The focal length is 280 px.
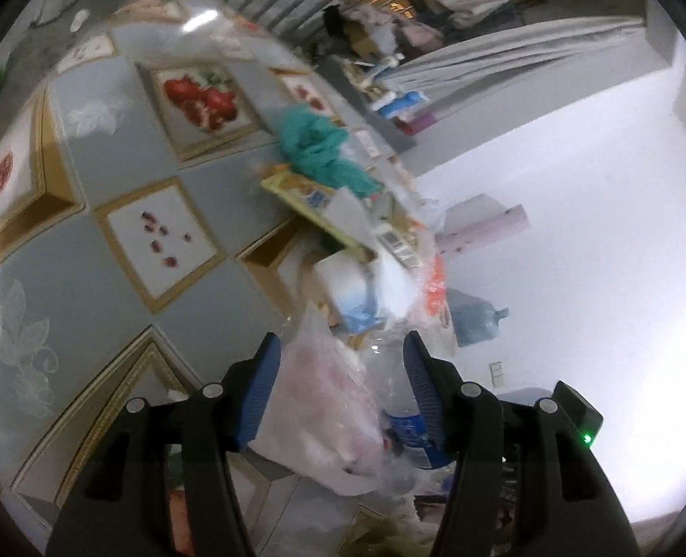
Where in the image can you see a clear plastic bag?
[324, 411]

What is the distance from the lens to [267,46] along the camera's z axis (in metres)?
0.310

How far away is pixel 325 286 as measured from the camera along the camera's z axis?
0.225 meters

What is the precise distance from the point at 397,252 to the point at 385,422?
168mm

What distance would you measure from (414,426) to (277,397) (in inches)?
5.07

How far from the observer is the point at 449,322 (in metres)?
0.475

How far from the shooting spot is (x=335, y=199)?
220 mm

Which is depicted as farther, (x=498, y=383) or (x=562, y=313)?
(x=498, y=383)

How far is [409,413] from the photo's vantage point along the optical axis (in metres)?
0.214

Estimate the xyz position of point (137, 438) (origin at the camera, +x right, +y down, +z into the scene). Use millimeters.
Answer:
(-55, 44, 49)

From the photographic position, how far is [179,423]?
6.4 cm

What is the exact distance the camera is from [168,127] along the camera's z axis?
0.151 metres

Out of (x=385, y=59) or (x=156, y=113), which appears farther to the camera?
(x=385, y=59)

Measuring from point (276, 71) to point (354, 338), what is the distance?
1.203 ft

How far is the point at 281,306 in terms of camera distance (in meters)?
0.194

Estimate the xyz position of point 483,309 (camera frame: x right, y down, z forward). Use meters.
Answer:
(0.828, 0.187, 1.481)

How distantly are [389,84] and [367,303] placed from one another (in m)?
1.388

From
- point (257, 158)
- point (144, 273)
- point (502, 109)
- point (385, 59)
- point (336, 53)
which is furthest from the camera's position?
point (336, 53)
